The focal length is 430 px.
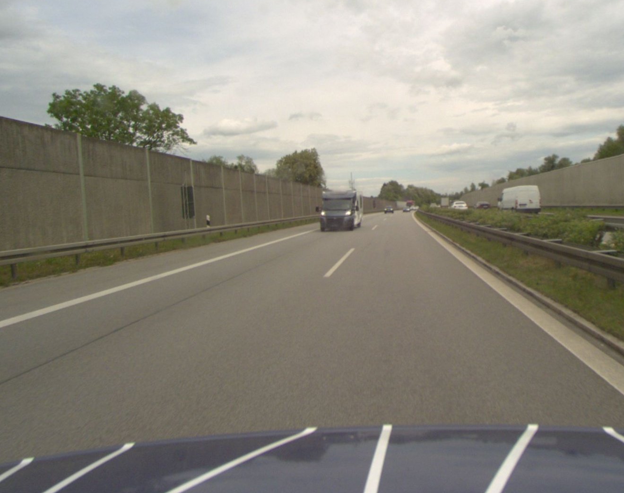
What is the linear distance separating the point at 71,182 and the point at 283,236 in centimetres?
1123

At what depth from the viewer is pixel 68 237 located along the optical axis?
15.5 meters

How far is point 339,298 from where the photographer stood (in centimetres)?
792

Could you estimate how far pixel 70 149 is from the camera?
15.6 meters

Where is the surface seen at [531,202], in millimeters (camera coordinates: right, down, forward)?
(16153, -3146, 29050)

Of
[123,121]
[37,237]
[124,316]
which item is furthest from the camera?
[123,121]

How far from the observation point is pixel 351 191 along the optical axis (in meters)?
29.8

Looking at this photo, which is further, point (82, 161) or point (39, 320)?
point (82, 161)

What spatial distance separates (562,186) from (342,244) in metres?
34.7

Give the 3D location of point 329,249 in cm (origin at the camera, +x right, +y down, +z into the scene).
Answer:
(85, 8, 1668)

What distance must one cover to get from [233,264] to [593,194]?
114 ft

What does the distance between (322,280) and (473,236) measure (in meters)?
8.89

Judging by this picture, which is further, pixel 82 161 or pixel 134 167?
pixel 134 167

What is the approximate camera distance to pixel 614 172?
1192 inches

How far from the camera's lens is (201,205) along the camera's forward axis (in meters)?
24.6

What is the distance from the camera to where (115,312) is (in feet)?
26.3

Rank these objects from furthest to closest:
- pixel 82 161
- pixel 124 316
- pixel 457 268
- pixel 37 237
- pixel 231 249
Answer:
pixel 231 249, pixel 82 161, pixel 37 237, pixel 457 268, pixel 124 316

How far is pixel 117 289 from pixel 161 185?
11.4 meters

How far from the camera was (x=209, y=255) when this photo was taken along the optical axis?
16.3 meters

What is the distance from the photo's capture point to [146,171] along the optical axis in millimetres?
19703

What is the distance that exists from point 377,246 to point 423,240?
9.36ft

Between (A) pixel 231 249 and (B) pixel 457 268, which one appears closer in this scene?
(B) pixel 457 268

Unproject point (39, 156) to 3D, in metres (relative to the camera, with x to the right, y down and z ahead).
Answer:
(-7.92, -2.77, 14.41)
